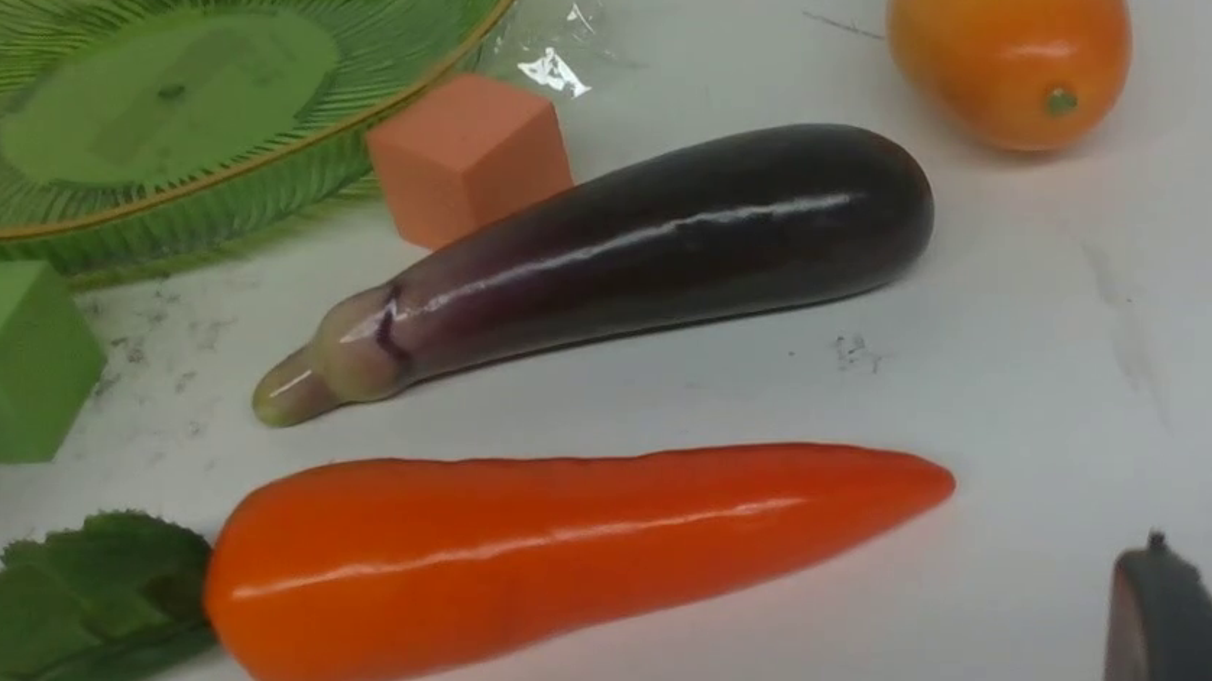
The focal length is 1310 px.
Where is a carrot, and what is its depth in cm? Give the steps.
Pixel: (398, 567)
Edge pixels: (203, 601), (940, 467)
Size in pixels = sqrt((940 - 203)**2 + (601 - 467)**2) = 749 px
Actual size ~ 14.8 cm
Distance from the camera = focal length * actual size / size in pixels = 1310 * 14.8 / 749 = 25.9 cm
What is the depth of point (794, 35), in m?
0.43
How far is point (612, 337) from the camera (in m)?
0.33
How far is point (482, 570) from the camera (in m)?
0.25
